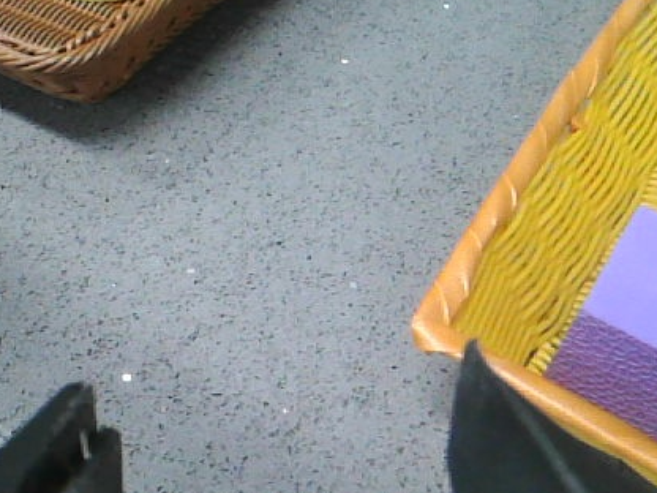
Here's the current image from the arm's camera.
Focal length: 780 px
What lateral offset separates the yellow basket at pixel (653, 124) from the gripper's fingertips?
From here, 19.3 centimeters right.

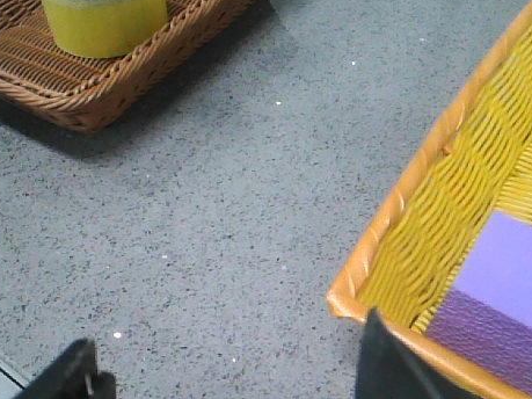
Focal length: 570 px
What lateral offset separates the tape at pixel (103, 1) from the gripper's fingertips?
From here, 10.3 centimeters left.

